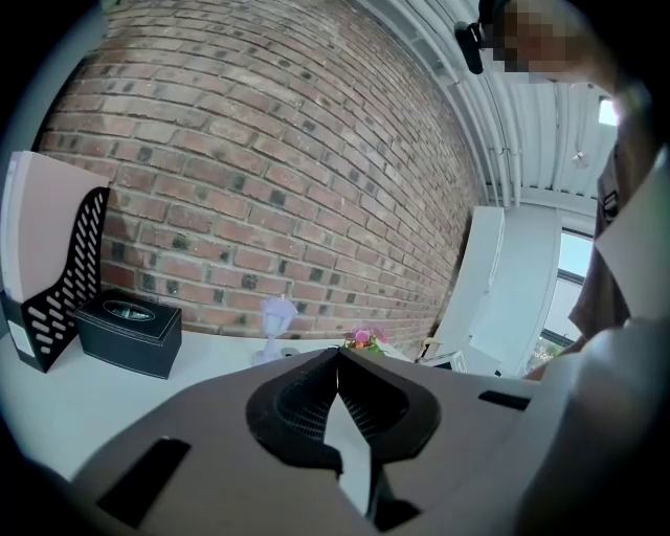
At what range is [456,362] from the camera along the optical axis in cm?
17.6

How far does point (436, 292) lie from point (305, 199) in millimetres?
1157

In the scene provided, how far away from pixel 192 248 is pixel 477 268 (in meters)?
1.665

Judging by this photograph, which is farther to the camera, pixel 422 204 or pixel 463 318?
pixel 463 318

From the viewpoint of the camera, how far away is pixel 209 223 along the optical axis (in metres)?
0.312

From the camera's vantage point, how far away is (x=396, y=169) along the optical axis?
0.581 meters

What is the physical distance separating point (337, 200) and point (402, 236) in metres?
0.379

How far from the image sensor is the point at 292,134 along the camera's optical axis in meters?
0.352

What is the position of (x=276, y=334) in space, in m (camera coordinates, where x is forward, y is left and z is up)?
(0.313, 0.125, -0.144)

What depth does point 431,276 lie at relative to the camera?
3.197 ft

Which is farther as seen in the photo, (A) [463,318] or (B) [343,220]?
(A) [463,318]

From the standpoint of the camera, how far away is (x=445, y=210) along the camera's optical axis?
0.897m

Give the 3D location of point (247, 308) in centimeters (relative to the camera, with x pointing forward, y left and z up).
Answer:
(40.9, 25.0, -11.7)

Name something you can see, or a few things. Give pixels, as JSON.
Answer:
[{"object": "flowers", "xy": [362, 338]}]

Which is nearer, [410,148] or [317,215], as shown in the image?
[317,215]

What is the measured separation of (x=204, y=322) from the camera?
1.141 feet

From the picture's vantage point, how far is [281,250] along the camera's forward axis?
1.394ft

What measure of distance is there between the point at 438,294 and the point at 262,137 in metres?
1.409
